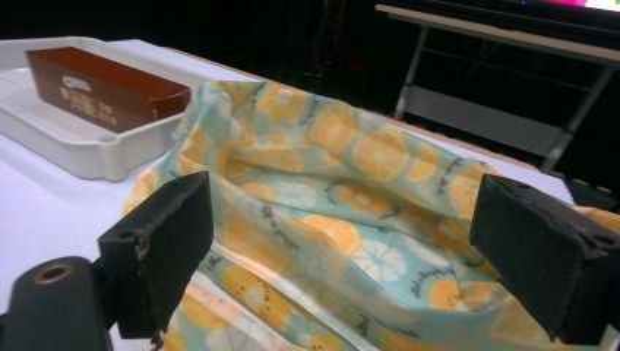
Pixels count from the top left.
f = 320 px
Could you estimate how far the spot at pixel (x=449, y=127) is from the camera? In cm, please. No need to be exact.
184 cm
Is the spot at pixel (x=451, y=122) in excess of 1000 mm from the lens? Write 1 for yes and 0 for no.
1
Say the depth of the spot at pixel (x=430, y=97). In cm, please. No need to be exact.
175 cm
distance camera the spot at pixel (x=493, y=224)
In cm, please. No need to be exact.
8 cm
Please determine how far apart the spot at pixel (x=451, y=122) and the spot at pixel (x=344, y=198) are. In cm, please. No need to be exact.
169 cm
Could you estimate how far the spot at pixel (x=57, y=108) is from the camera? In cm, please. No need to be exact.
35 cm
